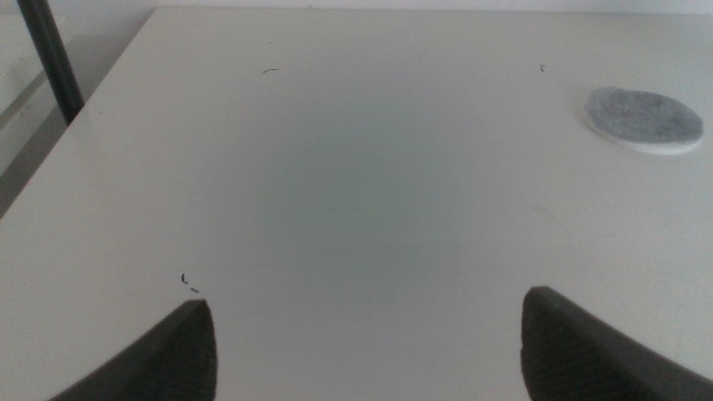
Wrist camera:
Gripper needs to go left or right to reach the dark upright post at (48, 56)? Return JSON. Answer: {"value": "left"}
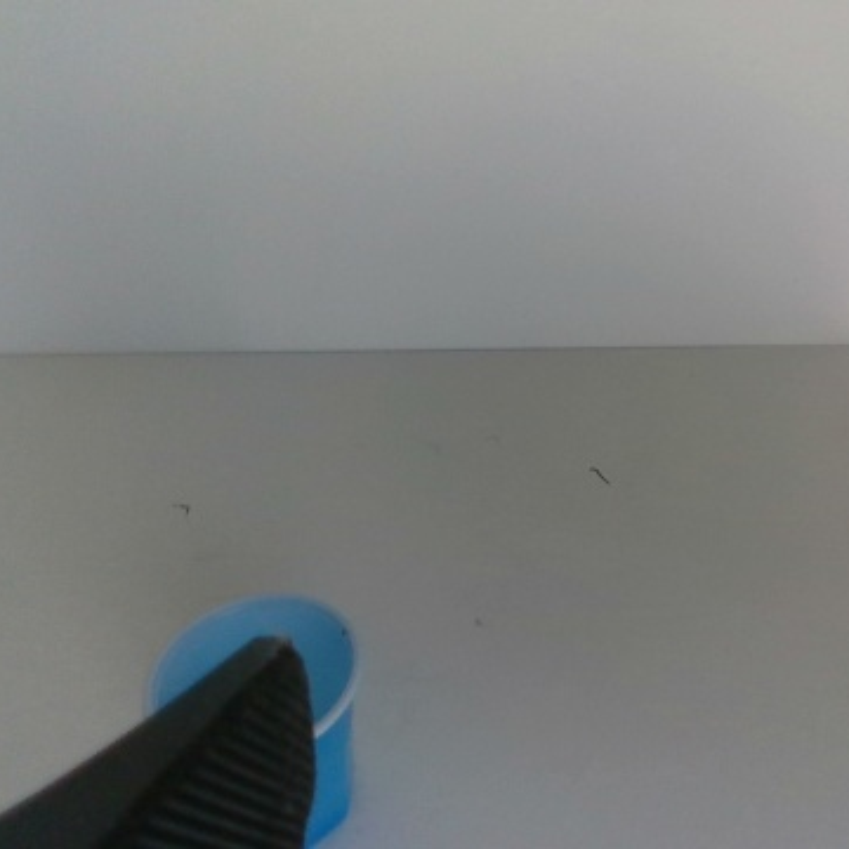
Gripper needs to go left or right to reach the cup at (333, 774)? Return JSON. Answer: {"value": "left"}
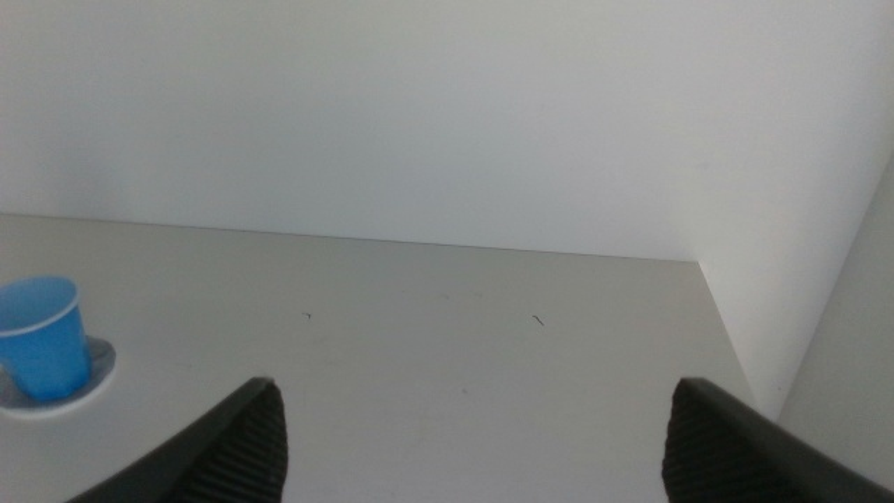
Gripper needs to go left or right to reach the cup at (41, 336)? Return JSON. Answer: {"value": "left"}
